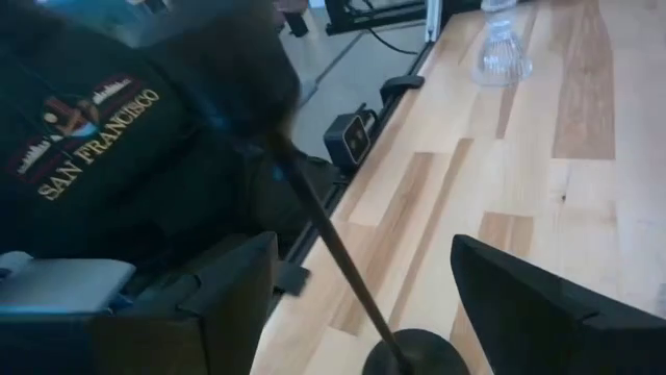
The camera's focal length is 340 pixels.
Tell me the along-axis distance from the gripper's tips to the stand at (414, 352). A rough figure will do. Reply in plain English.
To be level with the stand at (414, 352), the gripper must still advance 7cm.
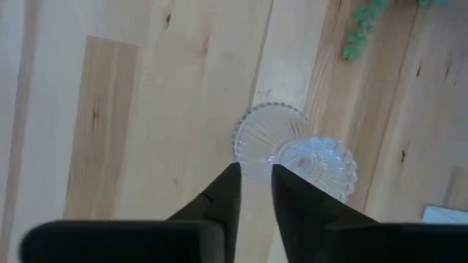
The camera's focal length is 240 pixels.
Tell me the along-axis distance from the gripper's tips to the plant at (366, 15). A rough figure will do. Reply in plain English.
To be level with the plant at (366, 15), the gripper must still advance 11cm.
